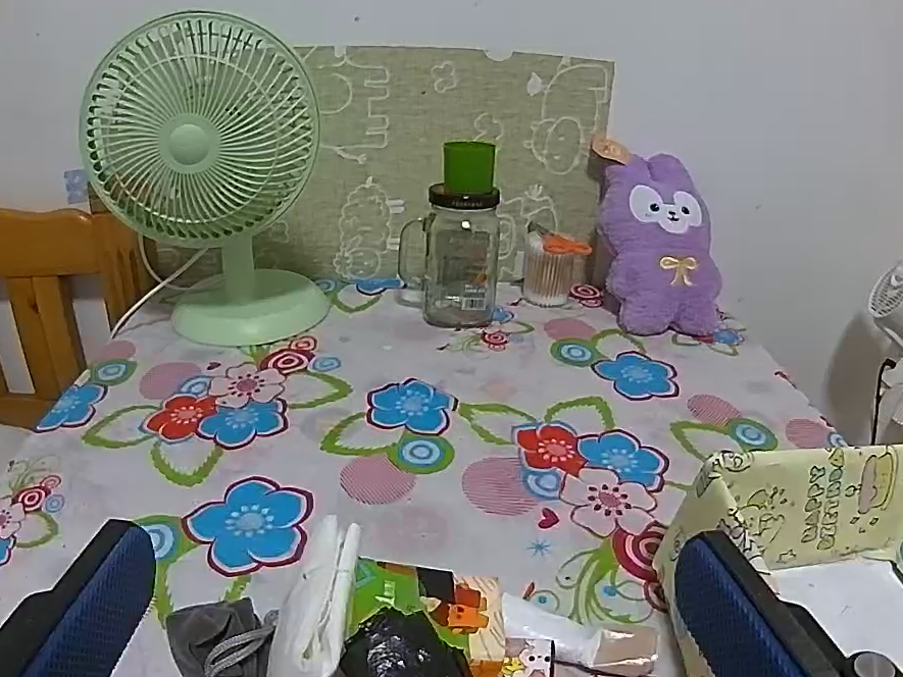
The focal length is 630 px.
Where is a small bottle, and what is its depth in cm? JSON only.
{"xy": [453, 280], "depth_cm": 62.7}
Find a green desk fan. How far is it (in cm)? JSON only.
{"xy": [198, 110], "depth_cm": 46.0}
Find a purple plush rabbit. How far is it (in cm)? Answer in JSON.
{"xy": [651, 216], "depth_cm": 63.9}
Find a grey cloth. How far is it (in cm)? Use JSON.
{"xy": [220, 643], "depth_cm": 24.9}
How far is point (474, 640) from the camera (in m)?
0.25
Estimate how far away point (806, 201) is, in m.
0.72
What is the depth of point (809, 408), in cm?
51.1
